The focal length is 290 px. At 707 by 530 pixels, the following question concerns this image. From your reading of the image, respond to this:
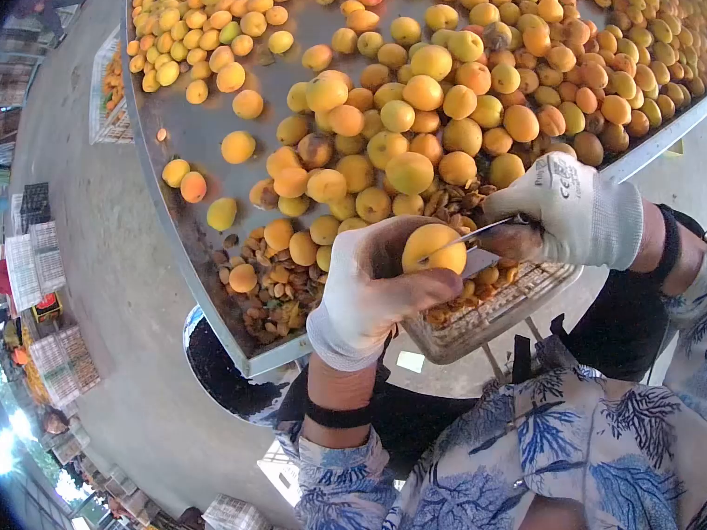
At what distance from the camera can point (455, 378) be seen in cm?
82.0

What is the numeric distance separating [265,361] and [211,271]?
160 mm

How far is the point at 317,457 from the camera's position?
24.2 cm

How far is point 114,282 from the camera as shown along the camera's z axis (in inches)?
42.95

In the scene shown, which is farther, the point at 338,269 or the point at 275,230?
the point at 275,230

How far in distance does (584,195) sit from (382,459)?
0.336m

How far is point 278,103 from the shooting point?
13.78 inches

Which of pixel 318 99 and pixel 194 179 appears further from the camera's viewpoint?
pixel 194 179

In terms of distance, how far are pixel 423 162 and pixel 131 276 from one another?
138.0cm

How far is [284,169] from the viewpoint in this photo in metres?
0.308

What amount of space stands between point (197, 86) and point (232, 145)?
0.143 meters

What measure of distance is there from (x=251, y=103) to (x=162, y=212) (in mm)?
208

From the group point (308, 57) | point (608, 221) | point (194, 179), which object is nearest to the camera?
point (608, 221)

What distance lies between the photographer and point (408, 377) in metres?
0.855

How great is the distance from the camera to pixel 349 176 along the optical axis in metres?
0.296

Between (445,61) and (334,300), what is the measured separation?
26.0cm

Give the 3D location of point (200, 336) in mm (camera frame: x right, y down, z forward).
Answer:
(-356, 167, 580)

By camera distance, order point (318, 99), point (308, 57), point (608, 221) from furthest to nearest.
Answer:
point (308, 57), point (318, 99), point (608, 221)

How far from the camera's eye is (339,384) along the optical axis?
22.4cm

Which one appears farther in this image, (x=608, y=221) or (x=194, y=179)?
(x=194, y=179)

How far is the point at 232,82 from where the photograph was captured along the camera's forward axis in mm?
317

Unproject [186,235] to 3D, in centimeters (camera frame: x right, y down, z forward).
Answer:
(-25.5, -4.1, 37.9)

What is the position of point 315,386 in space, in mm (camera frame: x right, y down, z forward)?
(-34, 104, 229)
